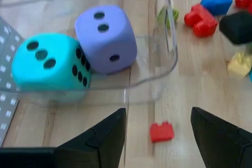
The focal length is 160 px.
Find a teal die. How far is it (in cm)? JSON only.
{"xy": [49, 62], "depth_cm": 20.8}
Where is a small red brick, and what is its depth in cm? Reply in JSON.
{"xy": [161, 132], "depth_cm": 21.7}
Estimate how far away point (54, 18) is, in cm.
35.9
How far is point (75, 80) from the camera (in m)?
0.229
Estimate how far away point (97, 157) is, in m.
0.059
